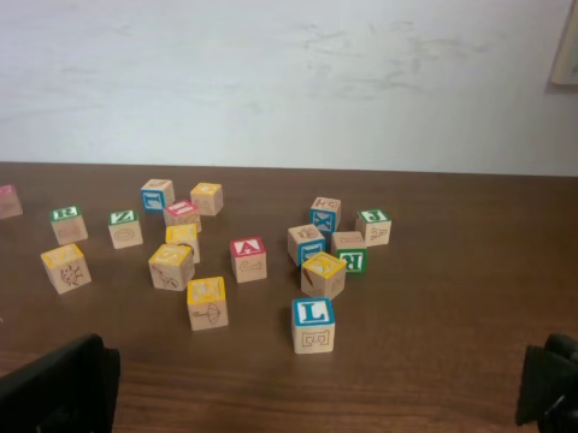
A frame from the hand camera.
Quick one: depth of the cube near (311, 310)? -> 30.2 cm
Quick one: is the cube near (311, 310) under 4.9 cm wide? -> yes
